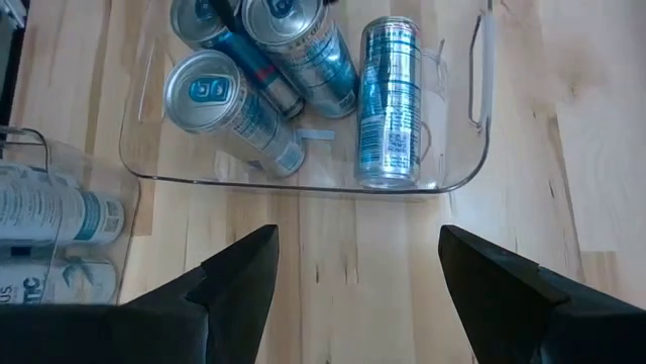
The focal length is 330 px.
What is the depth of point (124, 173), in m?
0.37
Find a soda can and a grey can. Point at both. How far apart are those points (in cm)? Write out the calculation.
Soda can: pixel (290, 25), depth: about 19.6 cm
Grey can: pixel (214, 105), depth: about 19.4 cm
Gap in the image plane: about 6.6 cm
Depth gap = 19.6 - 19.4 = 0.2 cm
Distance = sqrt(gap in the image plane^2 + depth gap^2) = sqrt(6.6^2 + 0.2^2) = 6.6 cm
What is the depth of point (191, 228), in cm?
33.7
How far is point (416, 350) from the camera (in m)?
0.27
